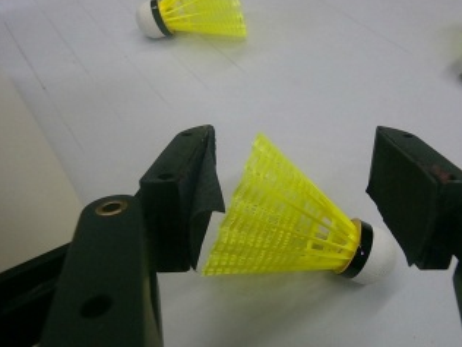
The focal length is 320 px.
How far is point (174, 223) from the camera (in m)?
0.077
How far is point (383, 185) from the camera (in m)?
0.106
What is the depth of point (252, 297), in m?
0.146
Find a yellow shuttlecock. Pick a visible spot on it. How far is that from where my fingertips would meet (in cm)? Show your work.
Where the fingertips would meet: pixel (292, 157), depth ≈ 10.8 cm
Yellow shuttlecock: pixel (201, 13), depth ≈ 23.8 cm
Forward = object depth − fingertip depth = 23.8 − 10.8 = 13.0 cm
Right of the fingertips ≈ -6.3 cm
Down from the fingertips ≈ -11.4 cm
Straight-line distance = √(forward² + right² + down²) = √(13.0² + (-6.3)² + (-11.4)²) = 18.4 cm
